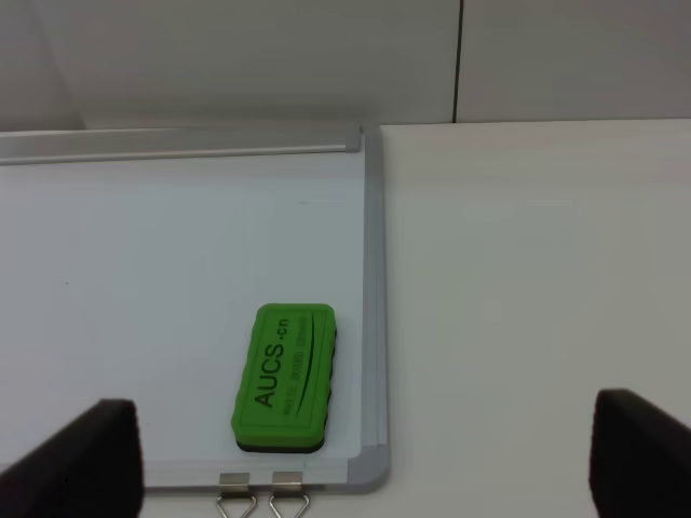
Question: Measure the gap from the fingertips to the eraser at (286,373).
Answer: roughly 12.2 in

